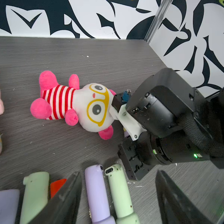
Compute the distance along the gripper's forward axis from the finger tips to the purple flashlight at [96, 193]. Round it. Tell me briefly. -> About 8 centimeters.
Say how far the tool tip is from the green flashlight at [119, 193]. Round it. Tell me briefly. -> Roughly 19 centimeters.
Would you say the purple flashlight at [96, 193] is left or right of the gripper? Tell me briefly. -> Left, no doubt.
